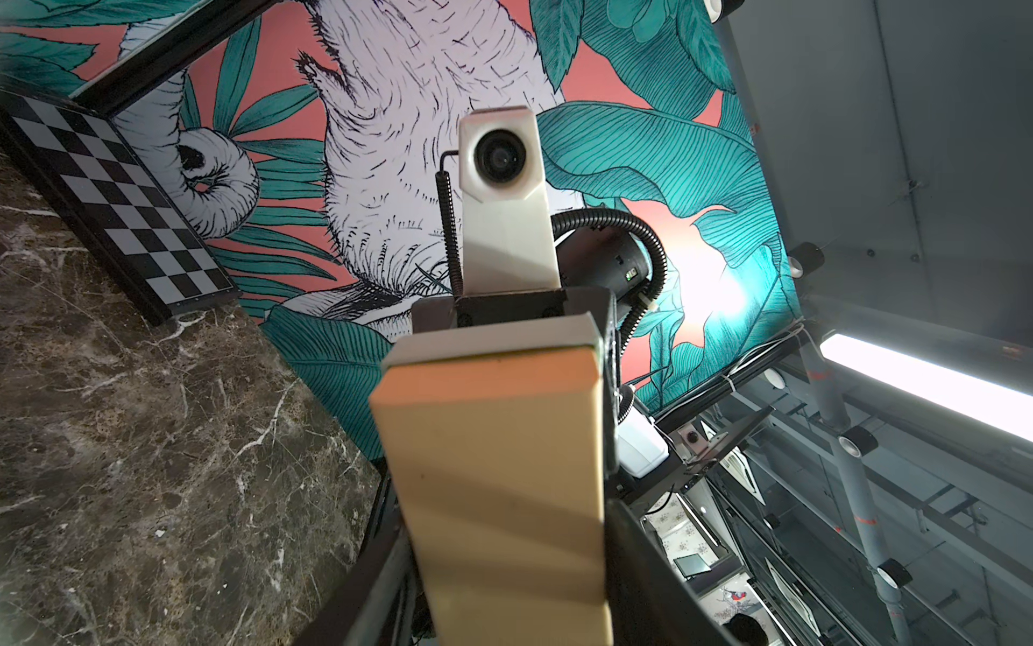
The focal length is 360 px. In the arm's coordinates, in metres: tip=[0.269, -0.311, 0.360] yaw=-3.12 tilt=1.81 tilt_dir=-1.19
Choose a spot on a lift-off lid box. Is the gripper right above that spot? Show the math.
Lift-off lid box: at (498, 475)
Spot straight below the gripper: below the image
Gap right in the image ≈ -0.017 m
Gap up in the image ≈ -0.018 m, ignoring height (the point only appears above the landing spot because of the viewpoint)
Image right, in the arm's axes = (cos(yaw), sin(yaw)) = (cos(-3.12), sin(-3.12)) = (-1.000, -0.022)
Image up, in the arm's axes = (-sin(yaw), cos(yaw)) = (0.022, -1.000)
Move = gap right · image right + gap up · image up = -0.017 · (-1.000, -0.022) + (-0.018) · (0.022, -1.000) = (0.017, 0.018) m
New position = tip + move = (0.269, -0.311) + (0.017, 0.018) = (0.286, -0.293) m
Length of the move = √(0.017² + 0.018²) = 0.025 m
Lined up (within 0.02 m)? 0.025 ≥ 0.02, so no
